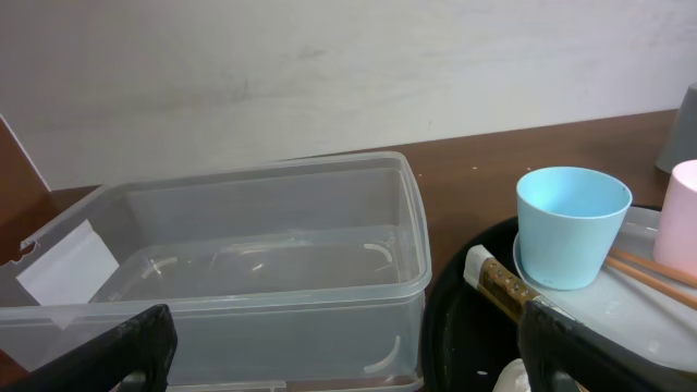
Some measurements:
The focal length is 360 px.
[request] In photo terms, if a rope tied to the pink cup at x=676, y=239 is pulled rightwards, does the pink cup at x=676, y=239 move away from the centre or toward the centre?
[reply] away from the centre
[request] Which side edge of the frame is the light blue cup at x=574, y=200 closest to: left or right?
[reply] right
